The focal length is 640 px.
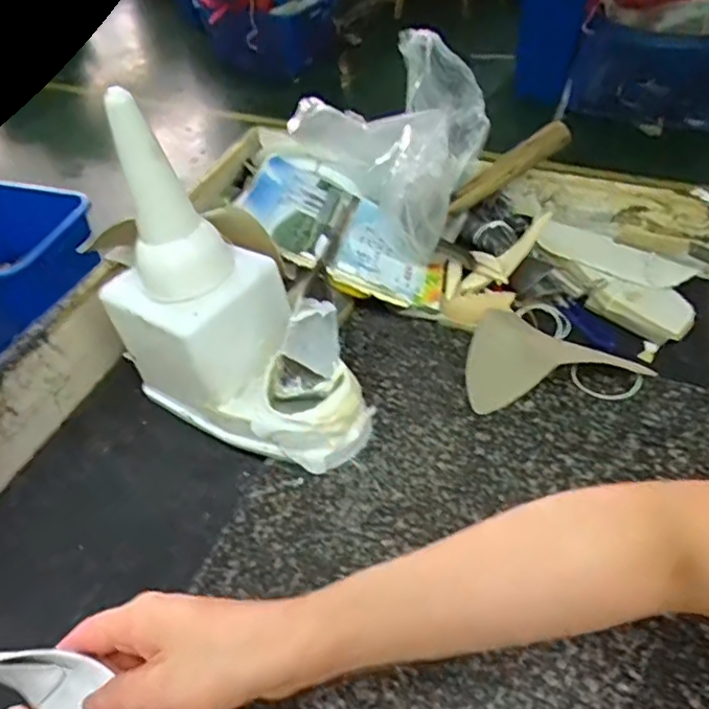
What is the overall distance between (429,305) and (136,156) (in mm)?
287

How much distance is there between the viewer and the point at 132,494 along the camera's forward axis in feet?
1.691

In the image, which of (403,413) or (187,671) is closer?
(187,671)

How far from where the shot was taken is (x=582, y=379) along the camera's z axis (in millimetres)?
545

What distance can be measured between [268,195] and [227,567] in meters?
0.352

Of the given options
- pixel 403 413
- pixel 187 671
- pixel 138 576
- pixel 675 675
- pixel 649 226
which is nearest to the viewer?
pixel 187 671

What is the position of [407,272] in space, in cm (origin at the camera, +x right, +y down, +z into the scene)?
(5.1, -8.0, 62.1)

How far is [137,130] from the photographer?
422 mm

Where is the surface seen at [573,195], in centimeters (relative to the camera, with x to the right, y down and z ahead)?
(22.1, -16.1, 64.3)

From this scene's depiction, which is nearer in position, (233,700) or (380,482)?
(233,700)

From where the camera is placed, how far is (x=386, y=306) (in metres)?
0.613

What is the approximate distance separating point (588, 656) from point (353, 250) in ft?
1.289

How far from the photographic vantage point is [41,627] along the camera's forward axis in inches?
17.17

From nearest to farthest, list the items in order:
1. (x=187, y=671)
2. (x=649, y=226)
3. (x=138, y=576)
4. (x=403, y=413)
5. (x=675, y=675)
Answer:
(x=187, y=671) → (x=675, y=675) → (x=138, y=576) → (x=403, y=413) → (x=649, y=226)

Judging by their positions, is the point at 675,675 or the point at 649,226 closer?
the point at 675,675

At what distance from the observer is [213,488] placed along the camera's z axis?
515mm

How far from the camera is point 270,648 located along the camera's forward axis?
309 millimetres

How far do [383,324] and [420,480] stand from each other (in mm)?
172

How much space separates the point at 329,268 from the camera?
1.928ft

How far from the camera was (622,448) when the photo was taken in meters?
0.494

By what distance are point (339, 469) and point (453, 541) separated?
0.174 metres

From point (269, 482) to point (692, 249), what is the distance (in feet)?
1.517

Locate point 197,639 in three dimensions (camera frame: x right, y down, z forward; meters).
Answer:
(-0.076, 0.138, 0.309)
